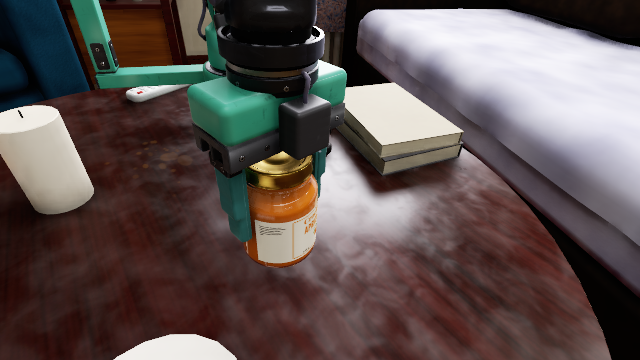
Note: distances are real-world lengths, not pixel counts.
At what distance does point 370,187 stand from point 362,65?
1.129 meters

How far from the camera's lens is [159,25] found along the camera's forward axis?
1.467 meters

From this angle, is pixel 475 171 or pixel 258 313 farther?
pixel 475 171

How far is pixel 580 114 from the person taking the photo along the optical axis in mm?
662

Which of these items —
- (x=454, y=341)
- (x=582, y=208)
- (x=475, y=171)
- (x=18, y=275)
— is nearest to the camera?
(x=454, y=341)

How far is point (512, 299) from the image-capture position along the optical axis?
1.196 ft

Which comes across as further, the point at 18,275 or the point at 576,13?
the point at 576,13

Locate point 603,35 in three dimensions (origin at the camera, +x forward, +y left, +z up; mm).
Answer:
(1274, -1072, 546)

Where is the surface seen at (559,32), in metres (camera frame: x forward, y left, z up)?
(1.225, -0.871, 0.536)

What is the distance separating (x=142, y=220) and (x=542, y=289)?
0.486m

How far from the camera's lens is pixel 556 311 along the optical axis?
0.355 metres

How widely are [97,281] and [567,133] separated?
783mm

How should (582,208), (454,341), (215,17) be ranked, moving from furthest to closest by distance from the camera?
(582,208)
(454,341)
(215,17)

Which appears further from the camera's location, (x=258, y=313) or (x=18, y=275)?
(x=18, y=275)

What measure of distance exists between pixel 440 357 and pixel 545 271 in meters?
0.186

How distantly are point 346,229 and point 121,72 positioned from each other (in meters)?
0.491

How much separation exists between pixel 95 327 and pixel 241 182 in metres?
0.218

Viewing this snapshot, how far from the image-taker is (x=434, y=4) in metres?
1.553

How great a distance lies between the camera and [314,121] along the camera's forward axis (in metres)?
0.223

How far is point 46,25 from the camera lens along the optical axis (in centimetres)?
96.3

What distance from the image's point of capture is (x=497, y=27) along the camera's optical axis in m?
1.262

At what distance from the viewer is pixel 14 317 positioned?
0.323m

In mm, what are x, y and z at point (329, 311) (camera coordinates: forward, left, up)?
(343, -10, -134)
